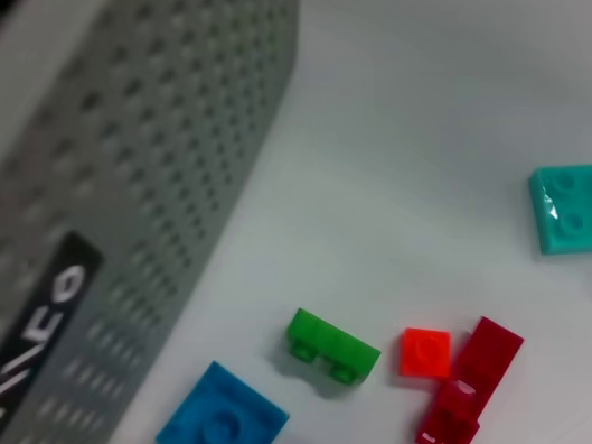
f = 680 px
Query: Were the red block near <424, 348> swapped with the blue block near <223, 428>, would the red block near <424, 348> move toward the right side of the frame?
Result: No.
Query: If the left arm grips the blue block near <223, 428> across its width and the right arm grips the red block near <424, 348> the same way, which arm's gripper is open narrower, right arm or left arm?
Result: Right arm.
Query: If a label said the red block near <424, 348> is shorter than the blue block near <223, 428>, would the label be inaccurate?
Result: No.
Query: If a strip of tape covers one side edge of the picture far enough to hide the red block near <424, 348> but not the blue block near <223, 428>, which edge is it on: right or left?
Result: Right.
